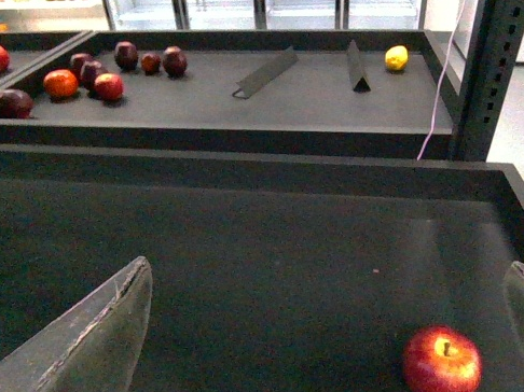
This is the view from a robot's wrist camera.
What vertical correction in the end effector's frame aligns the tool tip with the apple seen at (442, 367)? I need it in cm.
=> You'd move 32.1 cm down.
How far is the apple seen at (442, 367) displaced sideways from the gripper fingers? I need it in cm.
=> Close to 14.7 cm right.
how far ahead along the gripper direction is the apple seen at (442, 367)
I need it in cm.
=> Roughly 21.0 cm ahead of the tips.
